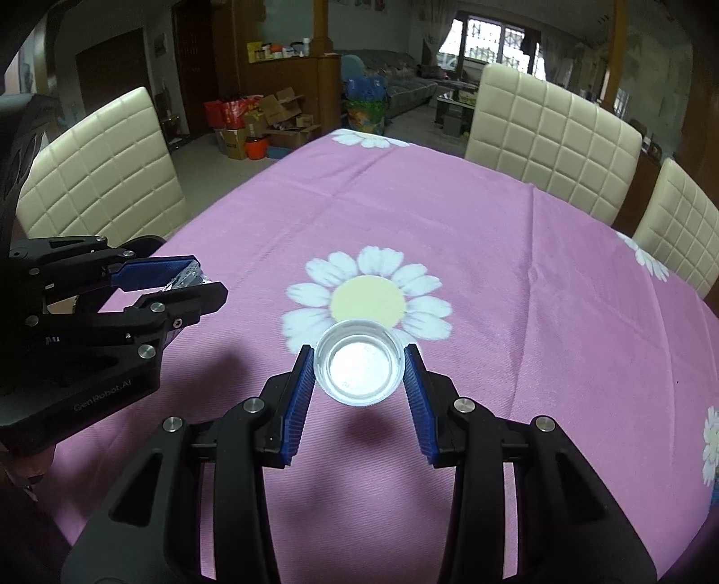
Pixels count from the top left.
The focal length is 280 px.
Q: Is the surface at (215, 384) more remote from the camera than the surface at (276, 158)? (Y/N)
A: N
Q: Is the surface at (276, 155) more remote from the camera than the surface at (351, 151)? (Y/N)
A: Y
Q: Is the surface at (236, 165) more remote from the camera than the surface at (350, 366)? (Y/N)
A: Y
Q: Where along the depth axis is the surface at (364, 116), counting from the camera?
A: The depth is 7.0 feet.
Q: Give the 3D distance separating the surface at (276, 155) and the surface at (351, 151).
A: Just about 6.5 feet.
